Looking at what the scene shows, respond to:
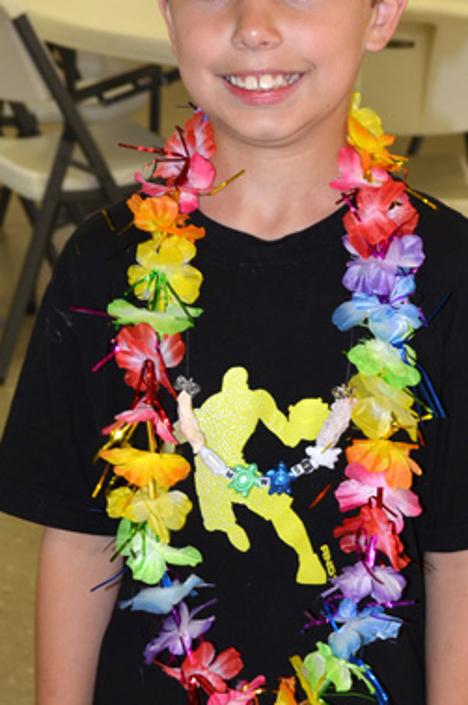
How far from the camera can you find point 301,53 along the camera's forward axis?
1041 mm

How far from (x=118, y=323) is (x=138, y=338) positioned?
0.07 ft

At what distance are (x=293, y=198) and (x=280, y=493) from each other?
21 cm

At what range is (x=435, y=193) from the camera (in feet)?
10.6

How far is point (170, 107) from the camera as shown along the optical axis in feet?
19.2

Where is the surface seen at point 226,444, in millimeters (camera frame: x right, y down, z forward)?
(-5, 66, 1095)

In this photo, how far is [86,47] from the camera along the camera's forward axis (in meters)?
3.20

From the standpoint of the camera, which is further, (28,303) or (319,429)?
(28,303)

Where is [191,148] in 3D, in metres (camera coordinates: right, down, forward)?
(-0.03, -0.15, 1.14)

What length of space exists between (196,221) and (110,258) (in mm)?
71

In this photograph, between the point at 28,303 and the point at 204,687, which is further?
the point at 28,303

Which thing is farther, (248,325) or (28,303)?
(28,303)

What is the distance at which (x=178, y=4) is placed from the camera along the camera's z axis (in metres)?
1.06

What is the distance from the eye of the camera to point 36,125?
141 inches

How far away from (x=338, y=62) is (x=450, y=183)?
2.26m

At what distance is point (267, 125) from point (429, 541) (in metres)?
0.32

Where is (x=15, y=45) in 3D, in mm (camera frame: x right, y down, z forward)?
(-446, -628, 3124)

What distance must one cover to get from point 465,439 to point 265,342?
158 millimetres

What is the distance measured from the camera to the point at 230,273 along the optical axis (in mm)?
1089

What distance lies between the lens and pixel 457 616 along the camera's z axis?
1.08 m

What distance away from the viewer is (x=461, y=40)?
3065 mm
